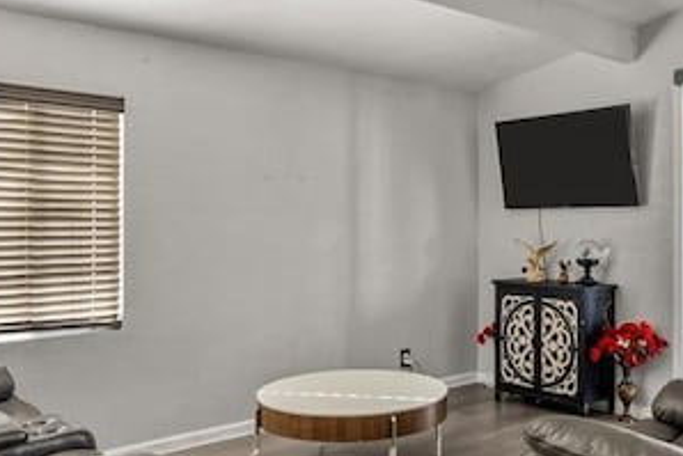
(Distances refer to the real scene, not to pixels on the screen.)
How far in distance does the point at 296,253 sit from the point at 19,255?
5.10 feet

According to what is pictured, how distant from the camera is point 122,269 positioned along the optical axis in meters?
4.15

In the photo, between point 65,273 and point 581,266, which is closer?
point 65,273

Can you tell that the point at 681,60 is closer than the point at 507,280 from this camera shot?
Yes

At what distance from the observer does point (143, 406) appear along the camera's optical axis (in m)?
4.19

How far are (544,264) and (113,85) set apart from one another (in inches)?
120

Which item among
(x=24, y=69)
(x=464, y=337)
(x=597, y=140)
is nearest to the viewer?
(x=24, y=69)

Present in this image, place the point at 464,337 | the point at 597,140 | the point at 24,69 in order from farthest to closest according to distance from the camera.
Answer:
1. the point at 464,337
2. the point at 597,140
3. the point at 24,69

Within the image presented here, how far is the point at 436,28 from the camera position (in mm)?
4259

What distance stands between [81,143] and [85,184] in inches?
8.4

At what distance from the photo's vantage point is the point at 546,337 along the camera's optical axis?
4.80 meters

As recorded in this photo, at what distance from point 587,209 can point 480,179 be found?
1.03 m

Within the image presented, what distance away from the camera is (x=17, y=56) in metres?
3.82

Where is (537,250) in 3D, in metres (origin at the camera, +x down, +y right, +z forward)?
(0.16, 1.40, 5.13)

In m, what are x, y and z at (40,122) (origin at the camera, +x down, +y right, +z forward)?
(-0.52, -1.46, 3.91)

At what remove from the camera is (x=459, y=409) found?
4.95 metres

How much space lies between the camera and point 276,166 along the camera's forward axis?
4.67 m

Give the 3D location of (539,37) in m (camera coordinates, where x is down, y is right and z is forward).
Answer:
(-1.19, 1.25, 4.49)

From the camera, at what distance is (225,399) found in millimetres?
4485

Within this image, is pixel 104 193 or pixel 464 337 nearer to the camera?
pixel 104 193

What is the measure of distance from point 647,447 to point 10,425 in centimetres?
210

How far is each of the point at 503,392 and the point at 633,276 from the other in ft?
4.12

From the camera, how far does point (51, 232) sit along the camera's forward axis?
3984 millimetres
